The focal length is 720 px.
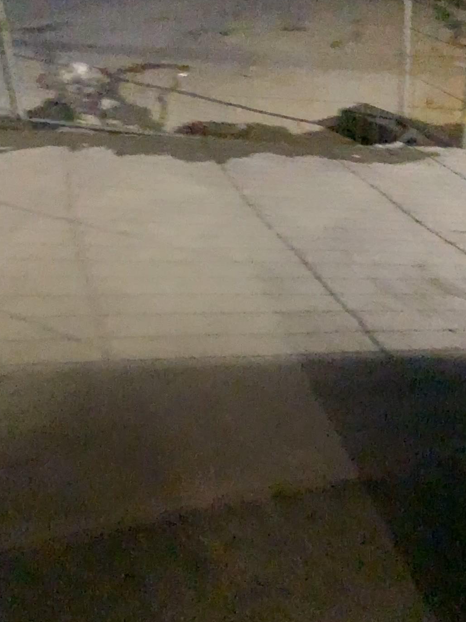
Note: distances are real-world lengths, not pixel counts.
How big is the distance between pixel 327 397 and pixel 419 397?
0.91 ft

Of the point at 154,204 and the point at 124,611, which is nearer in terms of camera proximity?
the point at 124,611

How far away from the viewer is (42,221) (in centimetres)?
396

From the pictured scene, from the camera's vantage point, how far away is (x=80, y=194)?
14.1ft

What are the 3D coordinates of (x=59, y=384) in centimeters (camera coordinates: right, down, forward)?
(-60, 25, 247)

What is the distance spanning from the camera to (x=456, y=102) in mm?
4051

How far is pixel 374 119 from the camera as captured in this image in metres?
4.39

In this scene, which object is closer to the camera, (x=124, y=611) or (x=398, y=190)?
(x=124, y=611)

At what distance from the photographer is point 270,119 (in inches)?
187

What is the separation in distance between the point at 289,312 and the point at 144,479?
101 cm

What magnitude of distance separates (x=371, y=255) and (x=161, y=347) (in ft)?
3.50

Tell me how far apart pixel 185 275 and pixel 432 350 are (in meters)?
1.19

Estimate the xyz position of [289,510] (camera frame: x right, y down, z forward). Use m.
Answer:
(0.15, 0.51, 1.82)

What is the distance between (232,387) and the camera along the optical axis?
7.70 feet

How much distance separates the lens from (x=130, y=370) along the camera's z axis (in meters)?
2.50

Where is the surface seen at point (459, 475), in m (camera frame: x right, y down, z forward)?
(0.60, 0.43, 1.87)

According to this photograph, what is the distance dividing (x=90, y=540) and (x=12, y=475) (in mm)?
391

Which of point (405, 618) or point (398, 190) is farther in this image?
point (398, 190)

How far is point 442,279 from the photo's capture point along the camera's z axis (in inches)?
113

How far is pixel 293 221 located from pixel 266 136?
1.39 m

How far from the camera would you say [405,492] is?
184 cm
